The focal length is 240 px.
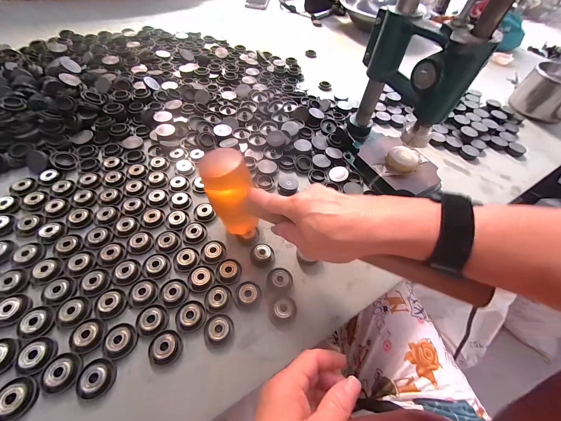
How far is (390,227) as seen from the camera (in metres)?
0.177

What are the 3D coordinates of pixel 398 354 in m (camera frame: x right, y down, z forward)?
(0.169, 0.205, 0.344)

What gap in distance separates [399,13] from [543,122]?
0.582 metres

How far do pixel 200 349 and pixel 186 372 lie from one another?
0.078 feet

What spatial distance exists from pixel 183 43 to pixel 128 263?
62.2 cm

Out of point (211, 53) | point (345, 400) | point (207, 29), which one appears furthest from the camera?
point (207, 29)

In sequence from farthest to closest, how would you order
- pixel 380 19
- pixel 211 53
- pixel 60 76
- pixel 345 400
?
pixel 211 53
pixel 60 76
pixel 380 19
pixel 345 400

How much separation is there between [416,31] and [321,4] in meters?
0.829

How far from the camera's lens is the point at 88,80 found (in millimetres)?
469

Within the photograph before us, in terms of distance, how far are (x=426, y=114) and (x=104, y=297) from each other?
18.36 inches

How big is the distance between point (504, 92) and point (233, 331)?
1022 millimetres

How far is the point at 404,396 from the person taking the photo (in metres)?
0.325

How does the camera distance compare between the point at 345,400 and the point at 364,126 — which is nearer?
the point at 345,400

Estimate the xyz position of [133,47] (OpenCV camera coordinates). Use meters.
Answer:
(-0.374, -0.414, 0.612)

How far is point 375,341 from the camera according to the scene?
365mm

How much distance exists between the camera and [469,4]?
25.9 cm

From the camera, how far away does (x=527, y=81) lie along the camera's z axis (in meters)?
0.602

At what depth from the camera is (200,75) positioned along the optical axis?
1.850 ft

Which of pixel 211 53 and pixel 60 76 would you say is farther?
pixel 211 53

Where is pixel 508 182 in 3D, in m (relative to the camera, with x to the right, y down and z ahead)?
(0.437, -0.053, 0.462)

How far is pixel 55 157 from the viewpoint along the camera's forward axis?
14.58 inches

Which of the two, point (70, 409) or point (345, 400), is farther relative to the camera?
point (70, 409)

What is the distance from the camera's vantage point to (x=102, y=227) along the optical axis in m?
0.324
